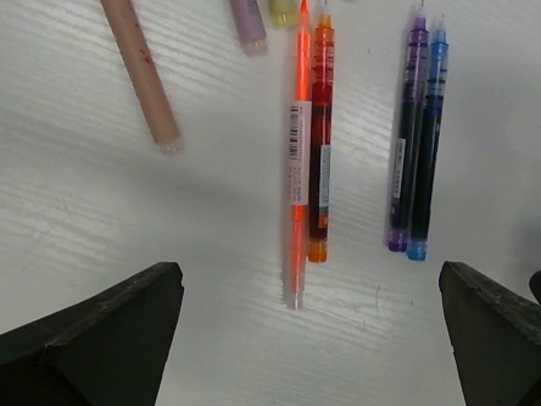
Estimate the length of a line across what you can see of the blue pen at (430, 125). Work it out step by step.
Real size ≈ 12.1 cm
Endpoints: (415, 260), (443, 20)
Apparent size = √((443 − 415)² + (260 − 20)²) = 242 px
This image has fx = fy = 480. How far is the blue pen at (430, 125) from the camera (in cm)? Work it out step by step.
Depth = focal length × real size ÷ apparent size = 480 × 12.1 ÷ 242 = 24.0 cm
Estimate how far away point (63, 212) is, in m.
0.205
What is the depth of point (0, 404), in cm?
7.0
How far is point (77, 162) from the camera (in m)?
0.203
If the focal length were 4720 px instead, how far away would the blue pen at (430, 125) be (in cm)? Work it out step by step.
Depth = focal length × real size ÷ apparent size = 4720 × 12.1 ÷ 242 = 236.0 cm
